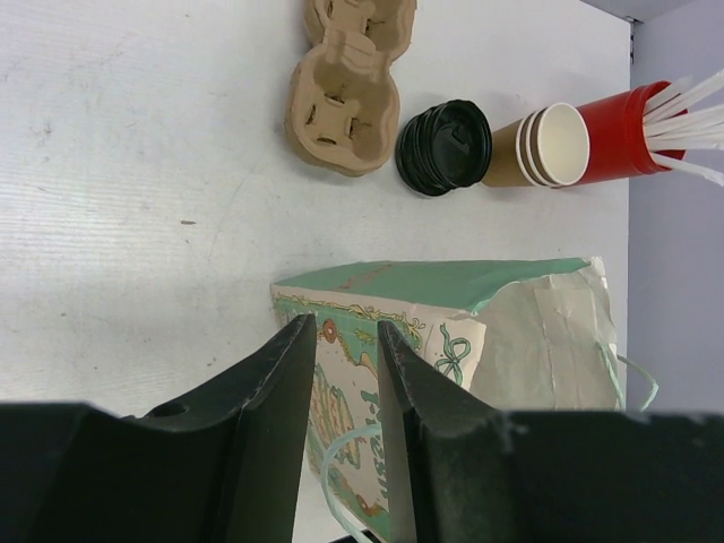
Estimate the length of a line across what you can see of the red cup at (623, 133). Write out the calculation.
Real span ≈ 9.8 cm
Edges: (623, 93), (623, 177)
Apparent span = 177 − 93 = 84 px
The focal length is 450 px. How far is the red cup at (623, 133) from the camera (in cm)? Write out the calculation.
Distance = focal length × real span ÷ apparent span = 450 × 9.8 ÷ 84 = 52.5 cm
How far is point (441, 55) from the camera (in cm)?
53.8
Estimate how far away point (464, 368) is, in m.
0.225
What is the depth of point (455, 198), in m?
0.556
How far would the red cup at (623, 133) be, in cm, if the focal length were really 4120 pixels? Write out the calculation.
Distance = focal length × real span ÷ apparent span = 4120 × 9.8 ÷ 84 = 480.7 cm
